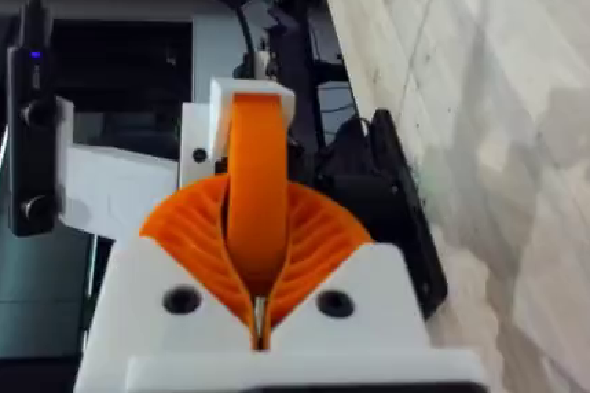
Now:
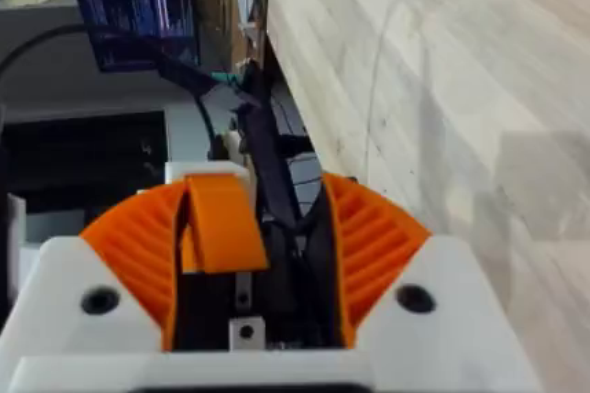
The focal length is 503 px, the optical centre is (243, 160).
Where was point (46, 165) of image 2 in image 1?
[70, 66]
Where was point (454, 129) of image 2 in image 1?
[502, 73]
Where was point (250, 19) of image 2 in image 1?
out of view
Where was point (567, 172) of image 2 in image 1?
out of view
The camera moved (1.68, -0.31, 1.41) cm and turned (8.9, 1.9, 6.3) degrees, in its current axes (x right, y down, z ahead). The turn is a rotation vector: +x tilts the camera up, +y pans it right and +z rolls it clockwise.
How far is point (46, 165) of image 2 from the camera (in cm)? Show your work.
In image 1: (70, 66)
Lens distortion: small
Corrected for the turn = (70, 66) rotated by (-8.9, -1.9, -6.3) degrees = (49, 165)
Shift in x = 49 - 46 = 3 px, too small to triangulate
Depth ≈ 335.8 cm
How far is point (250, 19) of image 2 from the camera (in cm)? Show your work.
In image 1: out of view, so can't triangulate
Depth ≈ 149.7 cm
